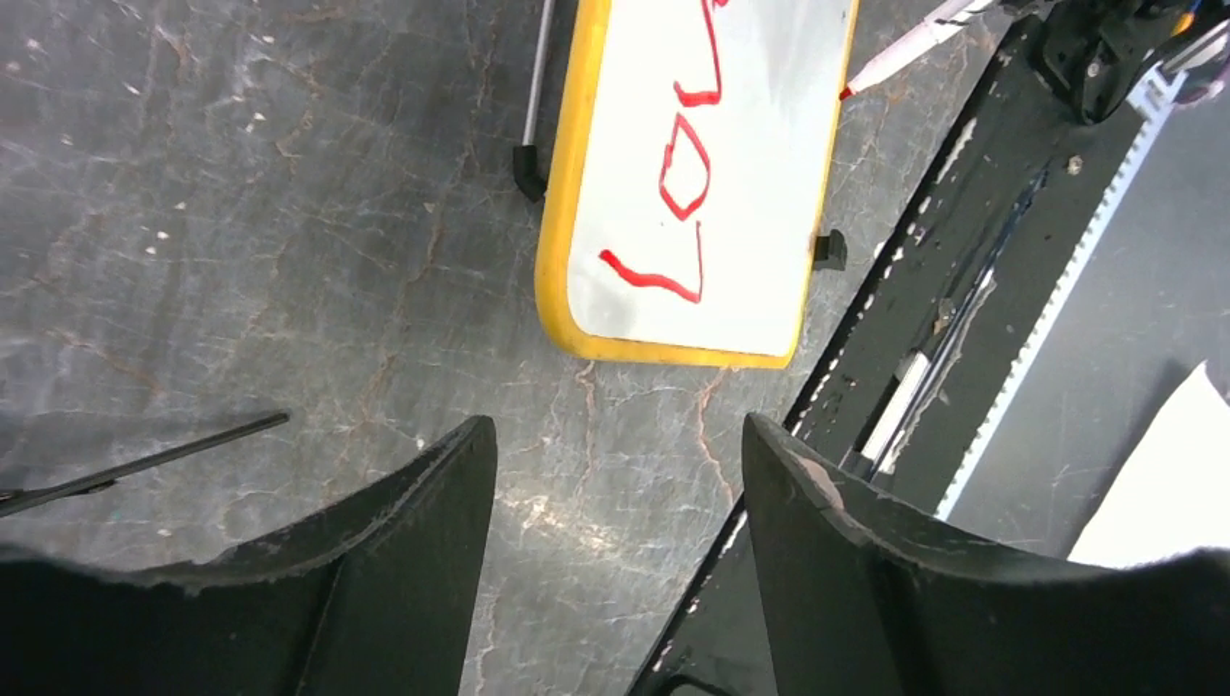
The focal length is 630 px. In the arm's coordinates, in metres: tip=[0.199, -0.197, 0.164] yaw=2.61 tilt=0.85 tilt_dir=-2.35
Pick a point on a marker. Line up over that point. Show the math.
Marker: at (894, 64)
Where the gripper would land: (530, 369)
Error right in the picture ~ 0.109 m
Error up in the picture ~ 0.111 m
Picture right, in the arm's axes = (cos(yaw), sin(yaw)) = (cos(2.61), sin(2.61)) = (-0.862, 0.507)
Picture up, in the arm's axes = (-sin(yaw), cos(yaw)) = (-0.507, -0.862)
Move = error right * picture right + error up * picture up = 0.109 * (-0.862, 0.507) + 0.111 * (-0.507, -0.862) = (-0.150, -0.040) m
Target = tip + move = (0.199, -0.197) + (-0.150, -0.040) = (0.049, -0.237) m
Distance to move = sqrt((-0.150)**2 + (-0.040)**2) = 0.155 m
Lined up before moving (within 0.02 m)? 0.155 >= 0.02, so no
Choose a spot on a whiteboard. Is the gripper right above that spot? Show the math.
Whiteboard: at (724, 68)
Where the gripper would land: (530, 369)
Error right in the picture ~ 0.044 m
Error up in the picture ~ 0.100 m
Picture right, in the arm's axes = (cos(yaw), sin(yaw)) = (cos(2.61), sin(2.61)) = (-0.862, 0.507)
Picture up, in the arm's axes = (-sin(yaw), cos(yaw)) = (-0.507, -0.862)
Move = error right * picture right + error up * picture up = 0.044 * (-0.862, 0.507) + 0.100 * (-0.507, -0.862) = (-0.089, -0.064) m
Target = tip + move = (0.199, -0.197) + (-0.089, -0.064) = (0.110, -0.261) m
Distance to move = sqrt((-0.089)**2 + (-0.064)**2) = 0.110 m
Lined up (within 0.02 m)? 0.110 >= 0.02, so no
